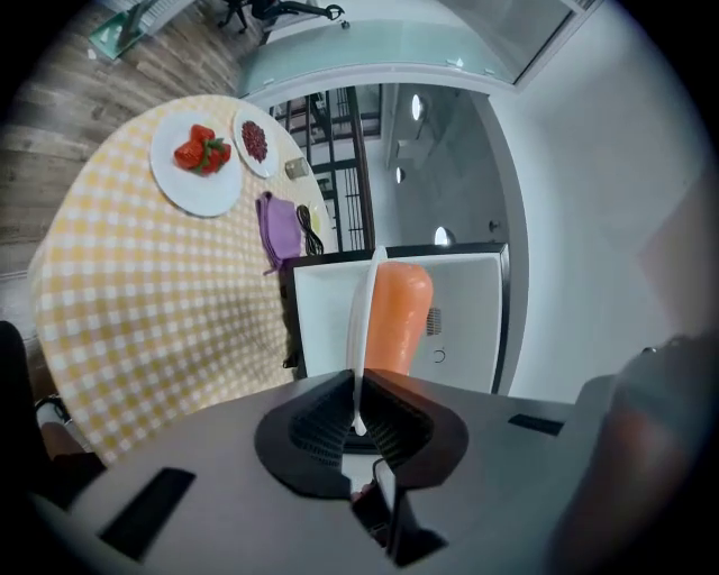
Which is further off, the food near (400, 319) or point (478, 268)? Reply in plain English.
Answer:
Point (478, 268) is further away.
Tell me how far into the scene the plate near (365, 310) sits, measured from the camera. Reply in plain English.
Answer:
Depth: 9.6 centimeters.
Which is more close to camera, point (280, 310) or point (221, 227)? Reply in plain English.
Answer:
point (221, 227)
